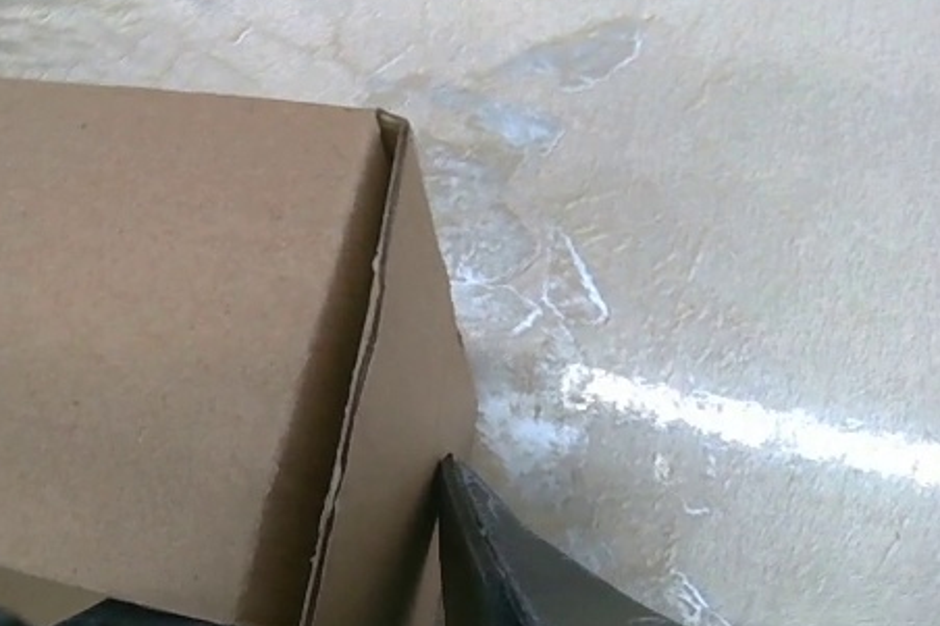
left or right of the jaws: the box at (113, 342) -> Pretty sure it's left.
